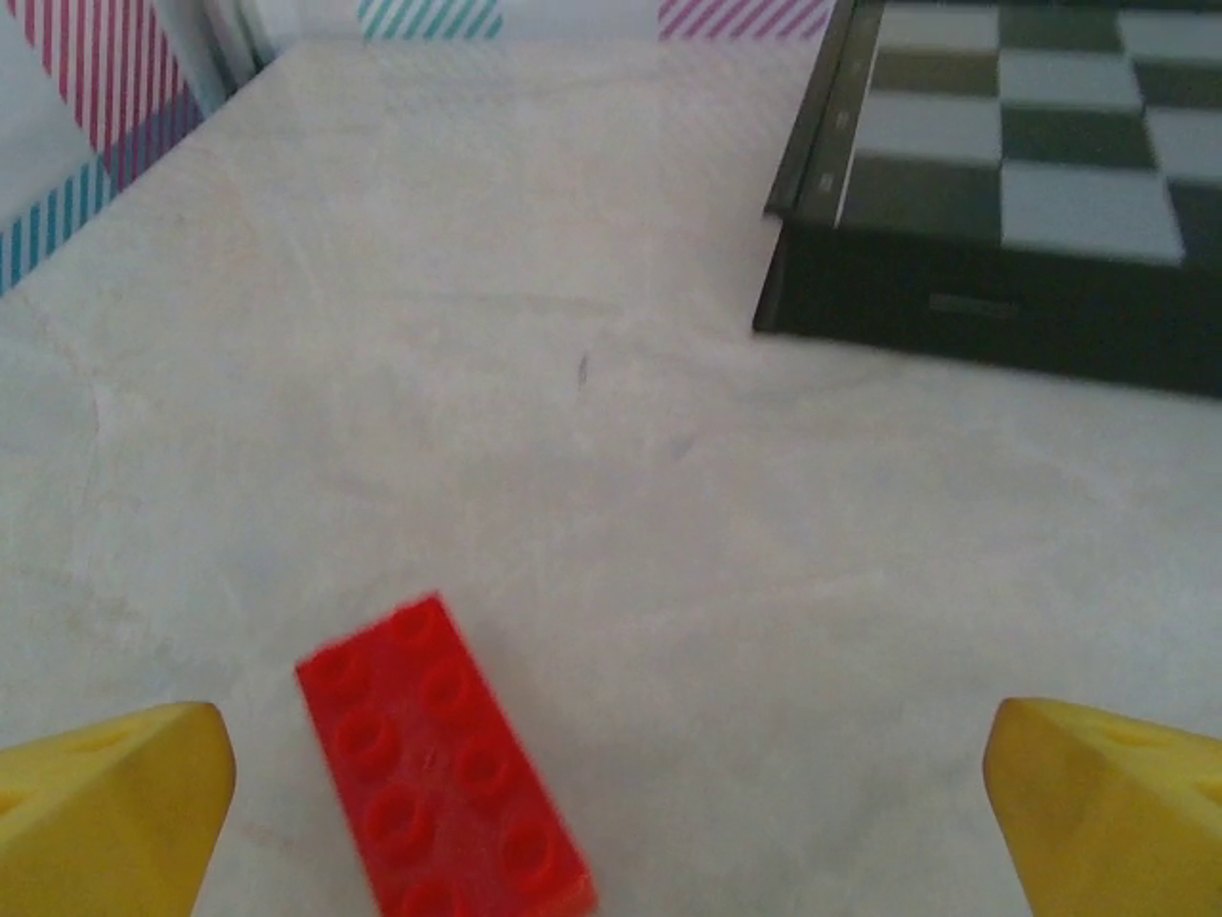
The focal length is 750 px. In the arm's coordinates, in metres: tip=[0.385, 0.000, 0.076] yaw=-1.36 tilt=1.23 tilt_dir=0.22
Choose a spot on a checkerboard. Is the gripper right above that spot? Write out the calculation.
Checkerboard: pixel (1037, 128)
Spot straight below the gripper: (618, 879)
Gap right in the image ≈ 0.130 m
Gap up in the image ≈ 0.184 m
Image right, in the arm's axes = (cos(yaw), sin(yaw)) = (cos(-1.36), sin(-1.36)) = (0.209, -0.978)
Image up, in the arm's axes = (-sin(yaw), cos(yaw)) = (0.978, 0.209)
Move = gap right × image right + gap up × image up = 0.130 × (0.209, -0.978) + 0.184 × (0.978, 0.209) = (0.207, -0.089) m
New position = tip + move = (0.385, 0.000) + (0.207, -0.089) = (0.592, -0.089) m
Length of the move = √(0.207² + (-0.089)²) = 0.225 m
Lined up (within 0.02 m)? 0.225 ≥ 0.02, so no
